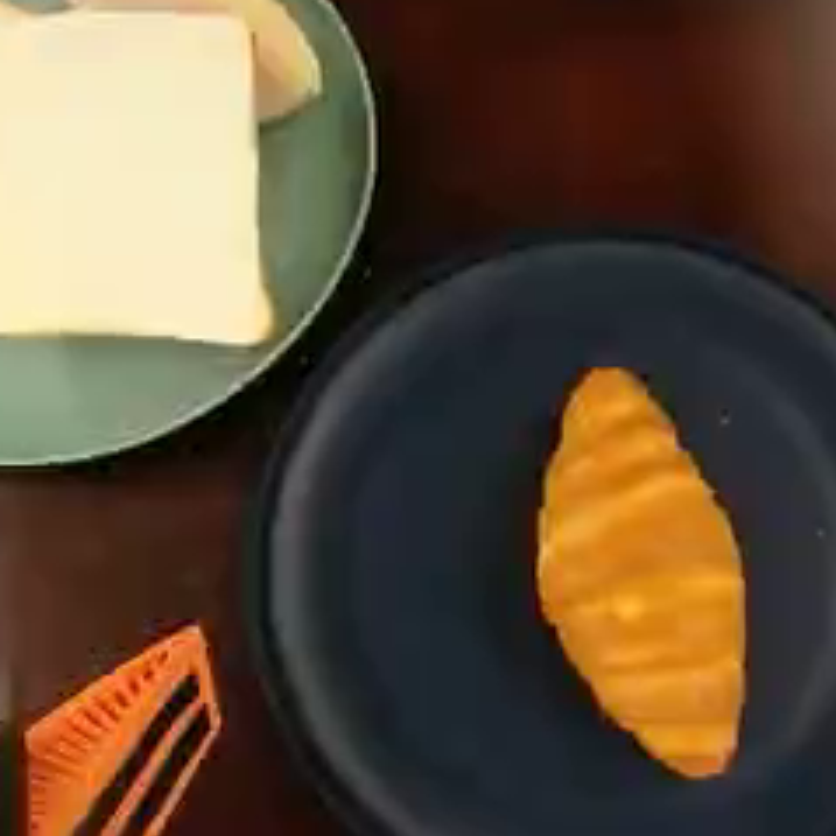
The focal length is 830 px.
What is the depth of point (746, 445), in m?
0.323
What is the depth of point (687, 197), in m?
0.351
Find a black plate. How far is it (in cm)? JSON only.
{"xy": [431, 711], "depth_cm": 29.9}
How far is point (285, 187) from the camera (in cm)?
34.6
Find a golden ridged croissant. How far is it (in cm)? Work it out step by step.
Position in the image: (641, 592)
Edges: (641, 386), (641, 743)
Size in pixels = 743 - 386 = 357 px
Physical size ≈ 12.3 cm
Depth = focal length * physical size / size in pixels = 830 * 12.3 / 357 = 28.6 cm
